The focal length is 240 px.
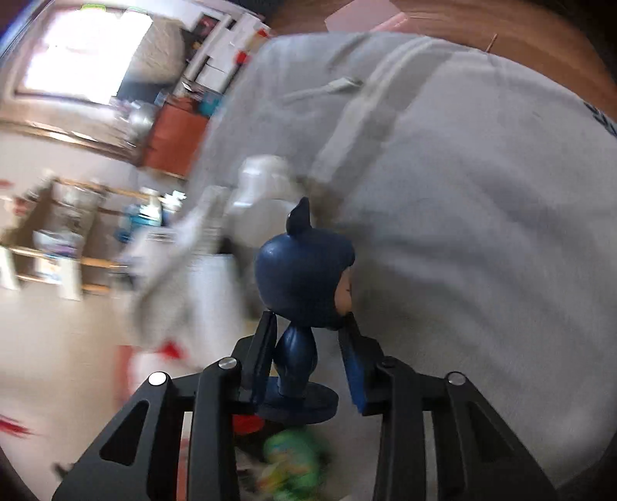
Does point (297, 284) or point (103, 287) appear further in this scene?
point (103, 287)

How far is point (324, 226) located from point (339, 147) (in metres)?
0.061

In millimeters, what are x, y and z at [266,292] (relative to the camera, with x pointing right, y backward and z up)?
(-16, -99, -15)

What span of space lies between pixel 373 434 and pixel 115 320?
86.8 cm

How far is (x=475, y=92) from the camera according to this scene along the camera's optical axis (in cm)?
9.0

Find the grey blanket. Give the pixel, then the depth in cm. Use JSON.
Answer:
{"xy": [463, 193], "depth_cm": 10.1}

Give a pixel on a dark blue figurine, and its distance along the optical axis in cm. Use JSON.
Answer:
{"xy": [305, 278], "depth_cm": 9.2}

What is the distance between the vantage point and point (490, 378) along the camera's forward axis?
0.080 m

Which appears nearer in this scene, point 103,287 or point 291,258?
point 291,258

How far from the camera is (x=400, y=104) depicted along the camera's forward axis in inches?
5.03

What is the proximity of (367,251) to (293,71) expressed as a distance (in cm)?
23.5

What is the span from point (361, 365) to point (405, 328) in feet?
0.188

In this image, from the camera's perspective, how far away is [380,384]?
0.229 feet

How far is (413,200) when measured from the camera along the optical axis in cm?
12.2

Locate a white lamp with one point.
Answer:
(258, 181)

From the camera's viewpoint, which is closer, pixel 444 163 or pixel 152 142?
pixel 444 163

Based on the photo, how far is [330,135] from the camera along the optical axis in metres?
0.170

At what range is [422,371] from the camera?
0.109 m

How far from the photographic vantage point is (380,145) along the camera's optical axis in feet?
0.452

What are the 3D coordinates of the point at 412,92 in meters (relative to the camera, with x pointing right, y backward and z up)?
(0.074, -0.122, 0.112)
